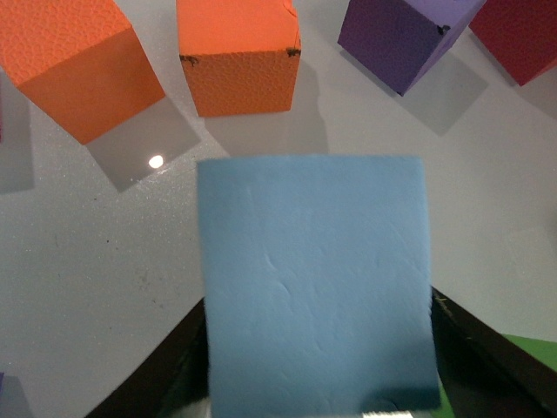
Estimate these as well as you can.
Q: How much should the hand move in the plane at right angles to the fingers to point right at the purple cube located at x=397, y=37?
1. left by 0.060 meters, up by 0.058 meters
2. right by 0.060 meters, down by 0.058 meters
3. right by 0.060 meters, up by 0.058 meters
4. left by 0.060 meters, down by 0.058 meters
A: 3. right by 0.060 meters, up by 0.058 meters
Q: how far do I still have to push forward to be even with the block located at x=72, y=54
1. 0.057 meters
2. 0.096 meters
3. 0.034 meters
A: 2. 0.096 meters
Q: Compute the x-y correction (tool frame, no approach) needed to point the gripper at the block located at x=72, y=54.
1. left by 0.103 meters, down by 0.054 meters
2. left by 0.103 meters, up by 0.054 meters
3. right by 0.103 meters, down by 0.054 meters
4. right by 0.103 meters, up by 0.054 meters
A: 2. left by 0.103 meters, up by 0.054 meters
